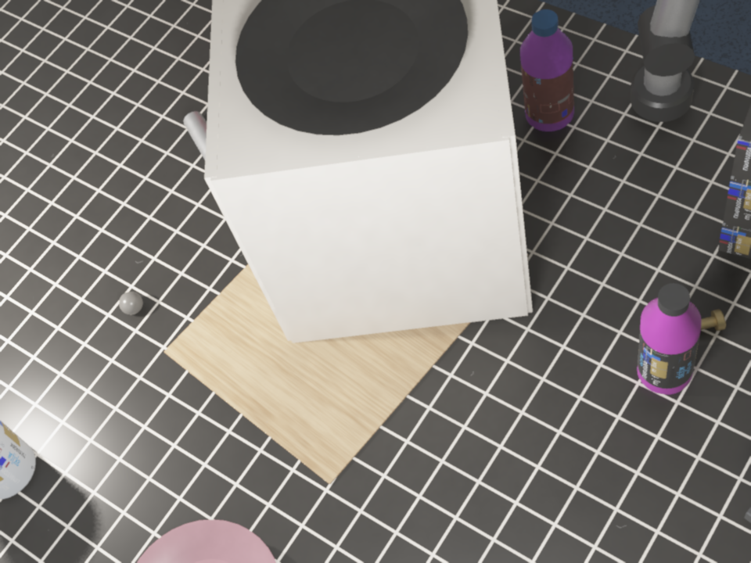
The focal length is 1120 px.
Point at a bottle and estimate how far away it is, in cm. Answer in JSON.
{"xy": [547, 73], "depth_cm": 131.1}
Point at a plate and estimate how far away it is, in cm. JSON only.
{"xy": [348, 60], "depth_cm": 107.0}
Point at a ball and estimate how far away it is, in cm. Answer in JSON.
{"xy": [131, 303], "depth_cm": 134.9}
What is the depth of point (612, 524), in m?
1.14
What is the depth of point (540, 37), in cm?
128.6
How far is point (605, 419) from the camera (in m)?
1.20
